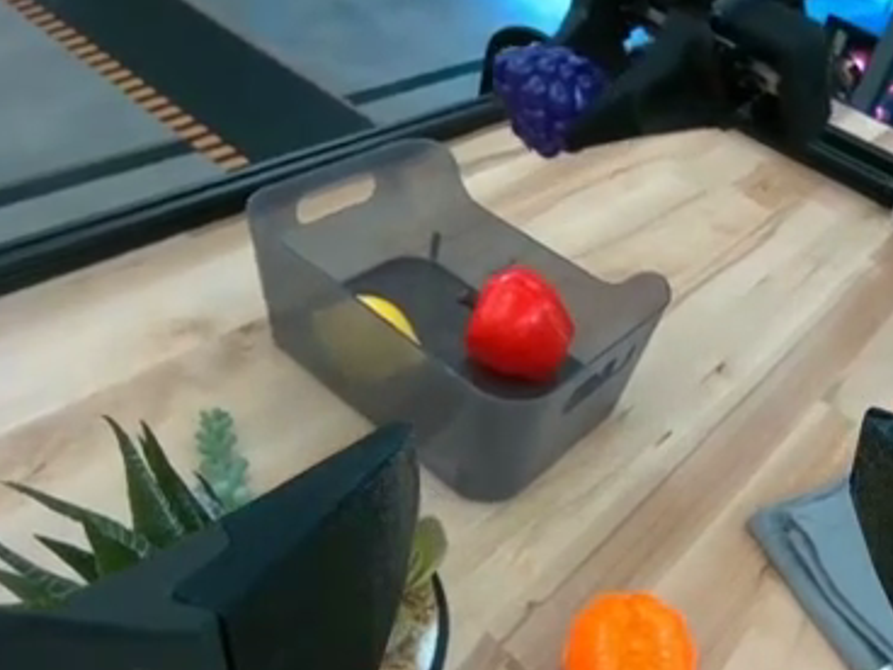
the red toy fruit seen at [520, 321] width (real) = 57 mm
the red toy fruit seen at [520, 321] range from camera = 420 mm
